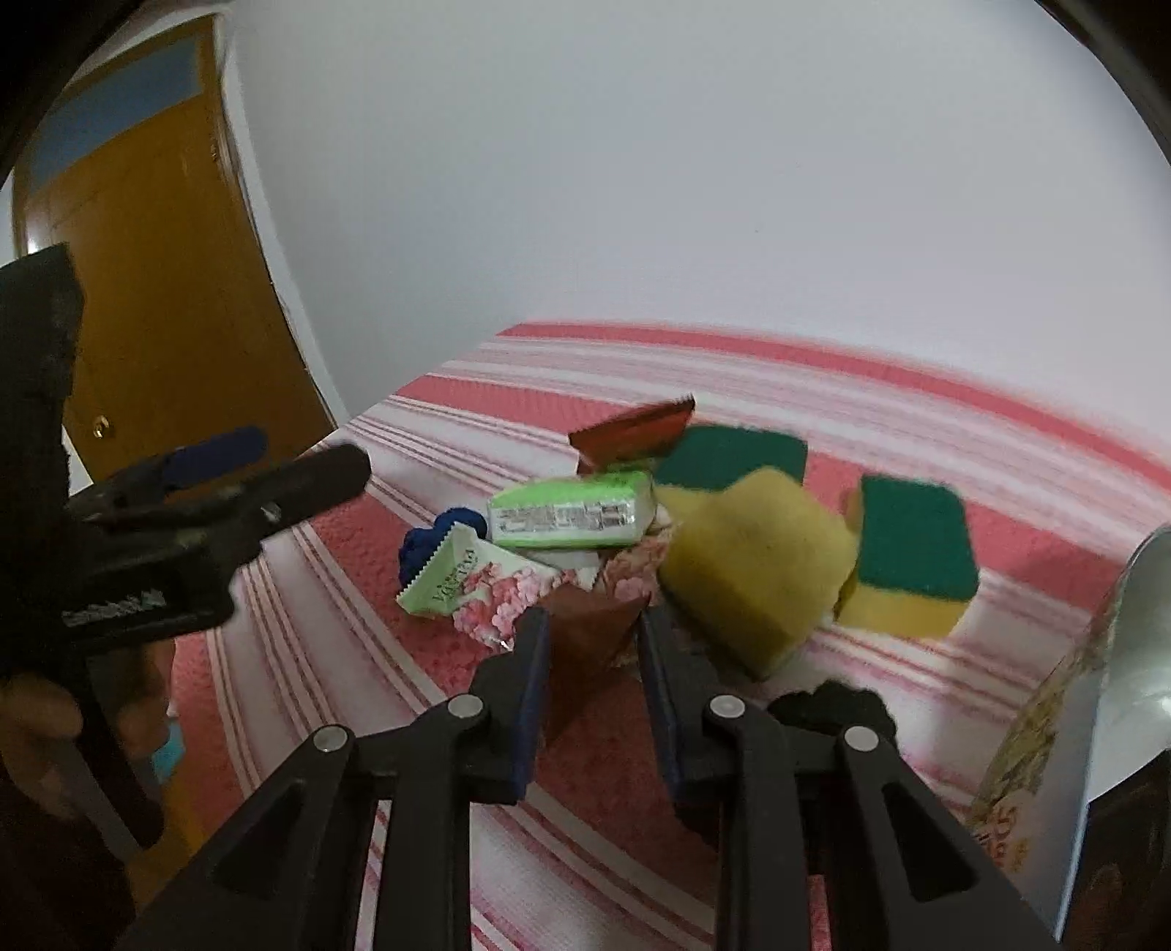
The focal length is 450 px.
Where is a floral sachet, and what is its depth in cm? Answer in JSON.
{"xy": [484, 586], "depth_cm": 17.4}
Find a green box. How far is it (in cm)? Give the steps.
Position in the image: (571, 513)
Opposite edges: (488, 522), (656, 506)
Size in the image = √((656 − 488)² + (522 − 506)²) = 169 px
Actual size ≈ 7.2 cm
Depth = focal length × actual size / size in the image = 450 × 7.2 / 169 = 19.2 cm
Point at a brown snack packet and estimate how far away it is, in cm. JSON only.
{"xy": [586, 644], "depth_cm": 11.0}
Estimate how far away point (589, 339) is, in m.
0.426
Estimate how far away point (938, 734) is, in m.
0.095
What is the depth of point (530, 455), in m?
0.267
